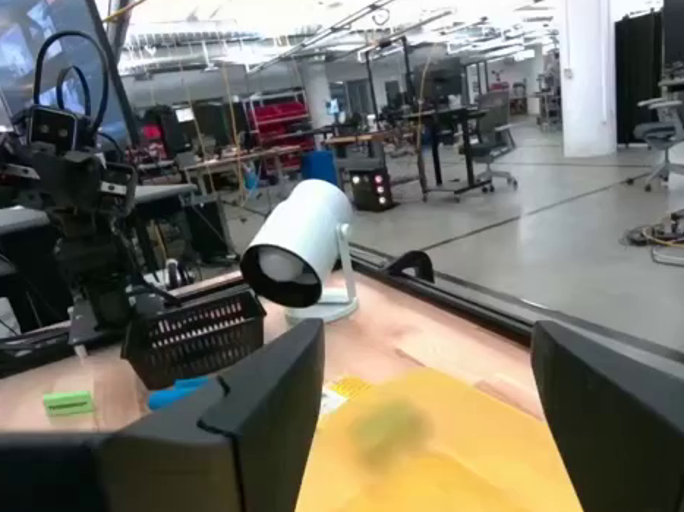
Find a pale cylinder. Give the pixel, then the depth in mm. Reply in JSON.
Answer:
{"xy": [299, 249], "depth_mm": 567}

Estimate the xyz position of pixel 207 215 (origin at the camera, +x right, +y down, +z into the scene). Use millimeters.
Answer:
(-1169, -353, 4273)

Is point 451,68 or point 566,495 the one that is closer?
point 566,495

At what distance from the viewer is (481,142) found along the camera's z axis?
505.9cm

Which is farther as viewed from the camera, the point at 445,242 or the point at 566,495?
the point at 445,242

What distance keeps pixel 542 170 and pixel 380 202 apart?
212.6cm

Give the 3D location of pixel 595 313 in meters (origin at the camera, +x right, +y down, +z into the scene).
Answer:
(1.237, 0.283, 2.205)

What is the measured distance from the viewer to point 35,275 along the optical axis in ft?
3.545

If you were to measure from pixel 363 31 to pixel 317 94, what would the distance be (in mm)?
855

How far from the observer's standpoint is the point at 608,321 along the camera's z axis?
6.965 feet

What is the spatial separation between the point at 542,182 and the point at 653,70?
1762mm

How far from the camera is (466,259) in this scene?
326.9cm

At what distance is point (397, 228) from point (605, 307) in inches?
90.23

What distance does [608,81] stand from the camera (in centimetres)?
501.0

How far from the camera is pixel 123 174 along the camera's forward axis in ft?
1.789

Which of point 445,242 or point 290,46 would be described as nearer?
point 445,242

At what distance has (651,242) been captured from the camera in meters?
2.954

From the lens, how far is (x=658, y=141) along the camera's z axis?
3.981m
